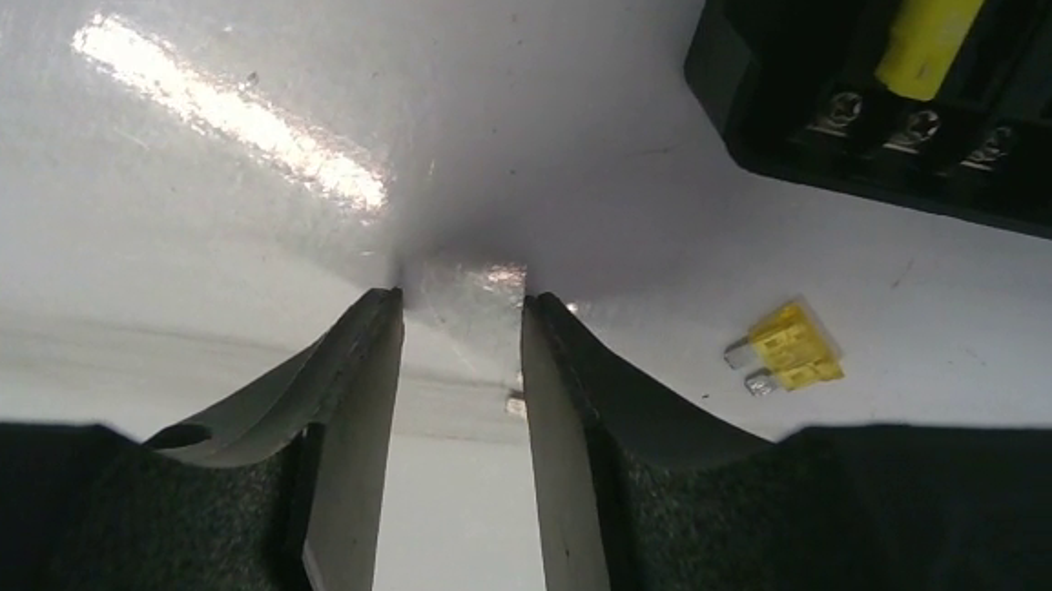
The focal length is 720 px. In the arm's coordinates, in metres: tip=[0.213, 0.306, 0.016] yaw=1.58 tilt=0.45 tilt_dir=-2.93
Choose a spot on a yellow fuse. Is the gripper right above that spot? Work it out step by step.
Yellow fuse: at (945, 0)
Going straight down, the gripper lands at: (449, 295)
Gap right in the picture ≈ 0.069 m
Gap up in the picture ≈ 0.066 m
Picture right, in the arm's axes = (cos(yaw), sin(yaw)) = (cos(1.58), sin(1.58)) = (-0.009, 1.000)
Picture up, in the arm's axes = (-sin(yaw), cos(yaw)) = (-1.000, -0.009)
Move = gap right × picture right + gap up × picture up = 0.069 × (-0.009, 1.000) + 0.066 × (-1.000, -0.009) = (-0.067, 0.068) m
New position = tip + move = (0.213, 0.306) + (-0.067, 0.068) = (0.146, 0.374) m
Length of the move = √((-0.067)² + 0.068²) = 0.095 m
Lined up (within 0.02 m)? 0.095 ≥ 0.02, so no
